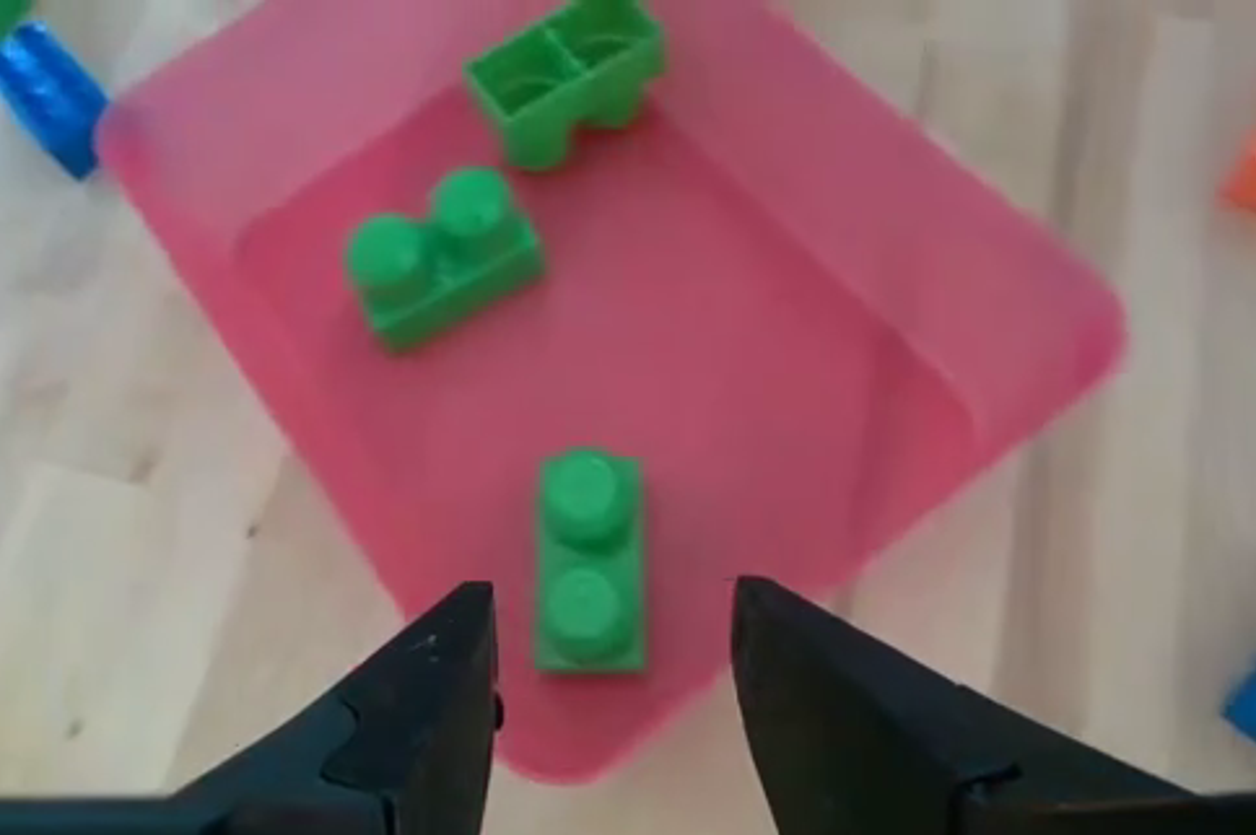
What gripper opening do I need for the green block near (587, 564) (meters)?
0.030 m
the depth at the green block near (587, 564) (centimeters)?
22.8 cm
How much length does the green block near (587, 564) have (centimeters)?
6.1 cm
